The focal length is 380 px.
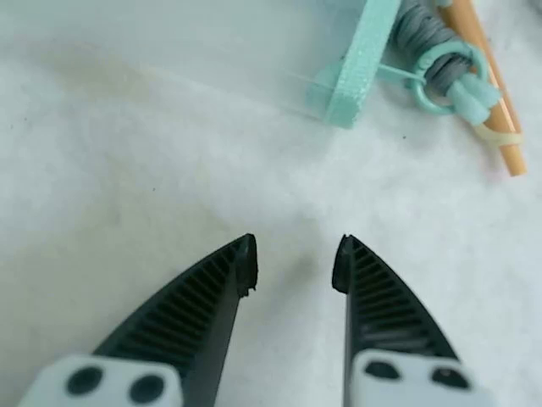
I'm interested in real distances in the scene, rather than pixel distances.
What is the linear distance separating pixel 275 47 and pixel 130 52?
58mm

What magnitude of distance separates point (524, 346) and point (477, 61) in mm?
103

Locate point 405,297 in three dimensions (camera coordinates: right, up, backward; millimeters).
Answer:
(32, -24, -96)

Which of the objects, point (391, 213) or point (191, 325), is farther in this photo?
point (391, 213)

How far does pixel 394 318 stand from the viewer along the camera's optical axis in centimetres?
9.0

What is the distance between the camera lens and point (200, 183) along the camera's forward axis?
148 millimetres

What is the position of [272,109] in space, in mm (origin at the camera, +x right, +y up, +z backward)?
(-3, 37, -149)

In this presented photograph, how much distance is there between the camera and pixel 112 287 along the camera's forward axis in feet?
0.48

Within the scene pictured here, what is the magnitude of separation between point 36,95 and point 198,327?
12.1 centimetres

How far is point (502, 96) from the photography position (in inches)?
5.29

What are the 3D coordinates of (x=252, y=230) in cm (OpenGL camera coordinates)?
(-1.0, -1.0, -14.6)

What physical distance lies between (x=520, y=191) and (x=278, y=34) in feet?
0.36

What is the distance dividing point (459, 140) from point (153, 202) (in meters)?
0.12

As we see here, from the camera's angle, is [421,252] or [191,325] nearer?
[191,325]

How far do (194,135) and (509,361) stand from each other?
5.68 inches

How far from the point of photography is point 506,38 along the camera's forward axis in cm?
14.7

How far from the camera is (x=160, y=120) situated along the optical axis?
15.0 centimetres

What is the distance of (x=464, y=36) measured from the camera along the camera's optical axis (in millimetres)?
137

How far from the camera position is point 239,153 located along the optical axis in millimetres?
148

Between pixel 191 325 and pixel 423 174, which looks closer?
pixel 191 325

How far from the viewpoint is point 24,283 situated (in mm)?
146
